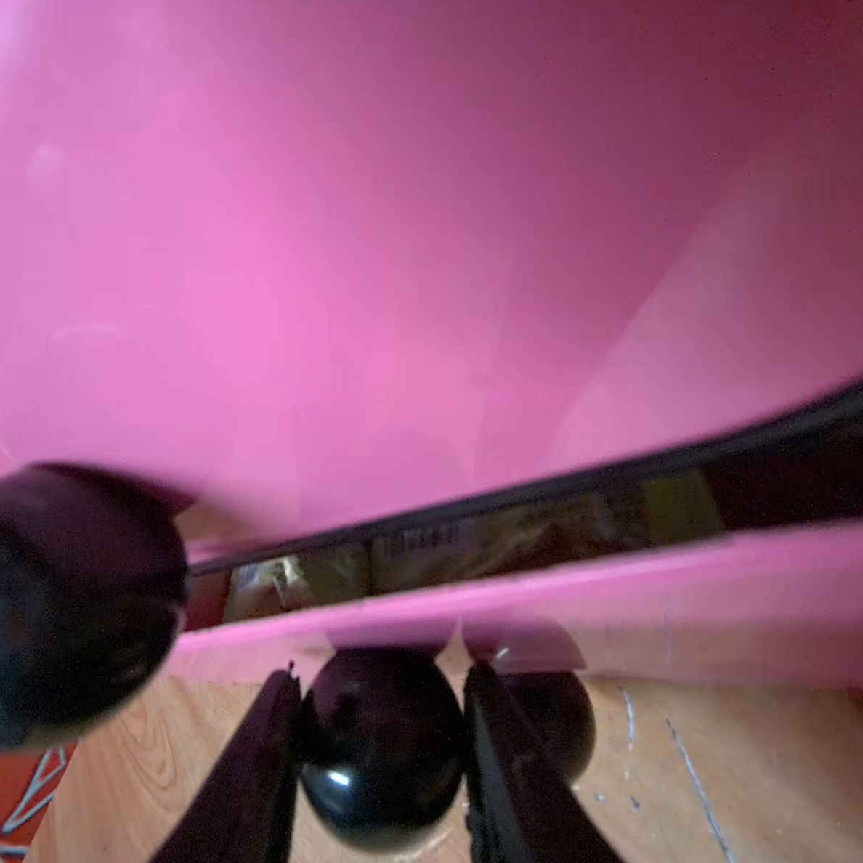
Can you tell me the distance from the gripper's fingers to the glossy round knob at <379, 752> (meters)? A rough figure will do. 0.02 meters
